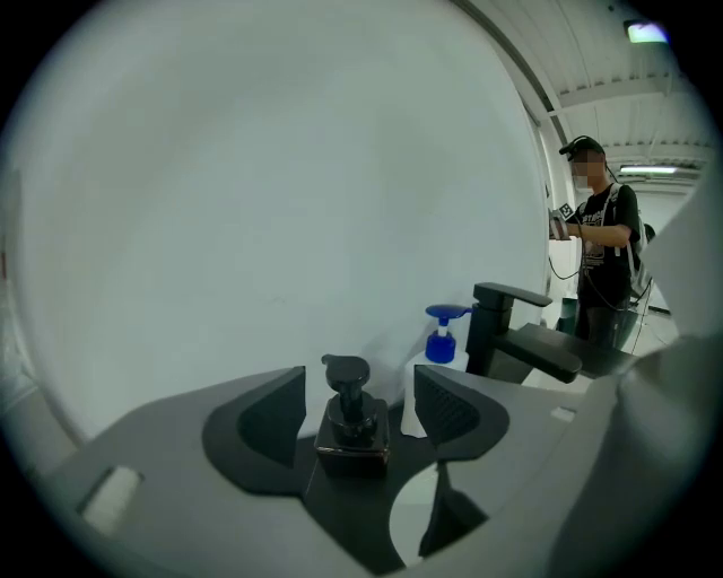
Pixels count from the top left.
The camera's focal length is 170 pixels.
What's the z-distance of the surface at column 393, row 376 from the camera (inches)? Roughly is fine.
8 in or so.
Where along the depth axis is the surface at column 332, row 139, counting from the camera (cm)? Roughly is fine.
Its depth is about 13 cm.
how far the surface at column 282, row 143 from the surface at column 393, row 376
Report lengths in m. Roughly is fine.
Best guess: 0.29 m.
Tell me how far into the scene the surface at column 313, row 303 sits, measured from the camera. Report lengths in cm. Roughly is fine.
Around 15 cm.
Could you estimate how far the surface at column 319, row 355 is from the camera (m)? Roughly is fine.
Looks like 0.16 m.
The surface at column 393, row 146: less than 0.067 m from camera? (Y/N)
N
